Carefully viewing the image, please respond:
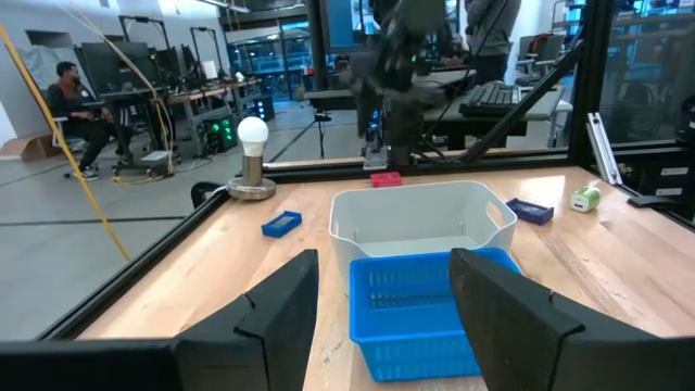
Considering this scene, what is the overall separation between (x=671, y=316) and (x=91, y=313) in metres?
0.594

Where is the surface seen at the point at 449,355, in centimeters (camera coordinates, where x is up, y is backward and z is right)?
(-11.6, -26.0, 7.3)

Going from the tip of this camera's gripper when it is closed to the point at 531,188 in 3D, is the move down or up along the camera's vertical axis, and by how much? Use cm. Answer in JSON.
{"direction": "up", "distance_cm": 3.9}

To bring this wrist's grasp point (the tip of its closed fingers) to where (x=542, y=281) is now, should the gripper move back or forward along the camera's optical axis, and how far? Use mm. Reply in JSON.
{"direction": "forward", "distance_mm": 273}

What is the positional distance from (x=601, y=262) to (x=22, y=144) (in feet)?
21.905

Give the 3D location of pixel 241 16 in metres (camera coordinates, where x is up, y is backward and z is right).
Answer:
(2.536, -4.853, -1.508)

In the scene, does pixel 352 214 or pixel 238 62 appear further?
pixel 238 62

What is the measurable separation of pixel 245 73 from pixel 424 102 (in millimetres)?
5115

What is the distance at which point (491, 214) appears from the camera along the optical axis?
0.448m

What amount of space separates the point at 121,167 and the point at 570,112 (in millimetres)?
4571

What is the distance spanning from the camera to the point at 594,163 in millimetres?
687

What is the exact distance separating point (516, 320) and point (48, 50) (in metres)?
5.543

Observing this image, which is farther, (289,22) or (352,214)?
(289,22)

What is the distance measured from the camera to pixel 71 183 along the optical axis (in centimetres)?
416.0

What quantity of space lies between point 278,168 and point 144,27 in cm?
490.5

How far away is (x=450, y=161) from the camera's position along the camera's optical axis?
2.432 ft

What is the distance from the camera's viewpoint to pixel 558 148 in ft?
2.469

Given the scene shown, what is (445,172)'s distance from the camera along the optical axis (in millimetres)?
739

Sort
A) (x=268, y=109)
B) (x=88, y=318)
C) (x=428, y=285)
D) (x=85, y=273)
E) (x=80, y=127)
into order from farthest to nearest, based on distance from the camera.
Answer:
1. (x=268, y=109)
2. (x=80, y=127)
3. (x=85, y=273)
4. (x=88, y=318)
5. (x=428, y=285)

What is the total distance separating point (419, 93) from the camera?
1.665ft

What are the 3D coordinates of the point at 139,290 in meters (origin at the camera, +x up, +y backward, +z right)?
(-0.116, -0.444, -0.268)

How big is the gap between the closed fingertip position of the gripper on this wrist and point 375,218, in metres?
0.372

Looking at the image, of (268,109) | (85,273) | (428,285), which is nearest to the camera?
(428,285)

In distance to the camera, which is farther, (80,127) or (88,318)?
(80,127)

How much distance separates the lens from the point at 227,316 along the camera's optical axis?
0.065 m

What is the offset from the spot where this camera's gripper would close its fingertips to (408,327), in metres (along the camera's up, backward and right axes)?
(-0.103, -0.226, 0.046)

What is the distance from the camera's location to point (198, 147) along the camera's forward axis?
458.8cm
